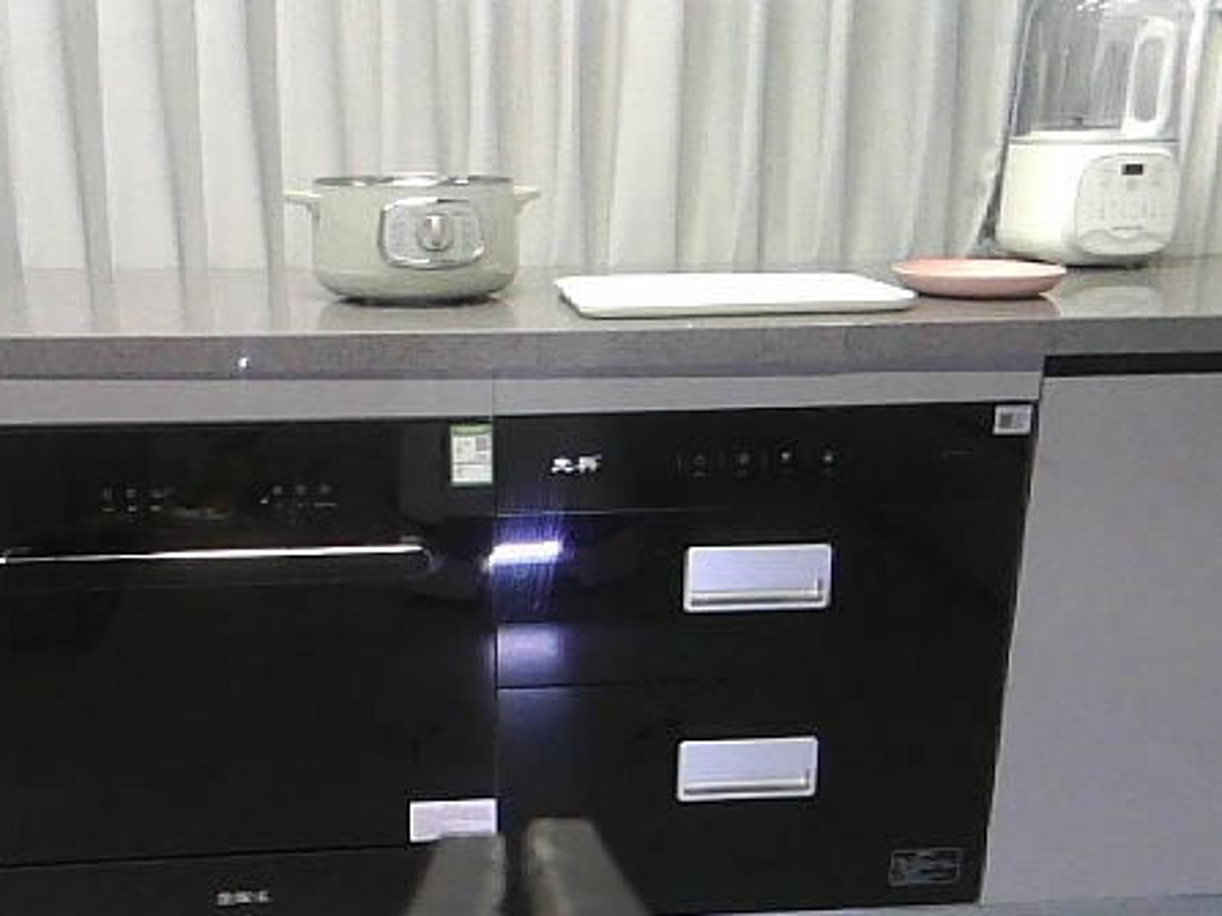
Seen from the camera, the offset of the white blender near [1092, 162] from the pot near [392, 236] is 0.90 m right, 0.17 m up and 0.29 m forward.
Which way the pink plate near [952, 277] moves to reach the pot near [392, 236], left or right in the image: left.
